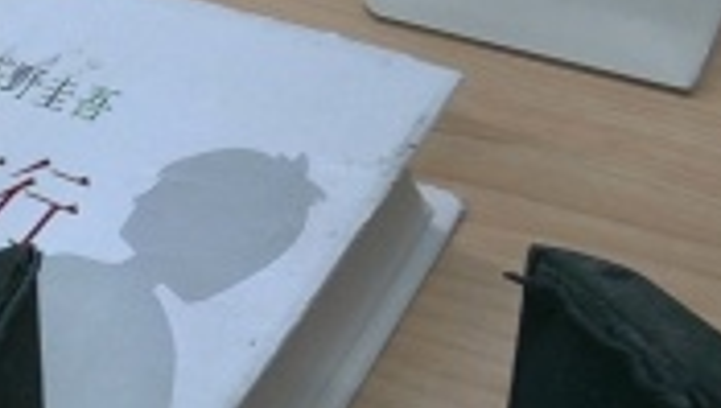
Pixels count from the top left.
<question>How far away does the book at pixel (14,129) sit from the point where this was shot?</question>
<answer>0.164 m</answer>
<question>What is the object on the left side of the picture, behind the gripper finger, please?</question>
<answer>A thick white book</answer>
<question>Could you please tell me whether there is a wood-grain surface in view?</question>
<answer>Yes, a light wood-grain surface is visible.</answer>
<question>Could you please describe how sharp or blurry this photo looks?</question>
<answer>Somewhat blurry and low-resolution</answer>
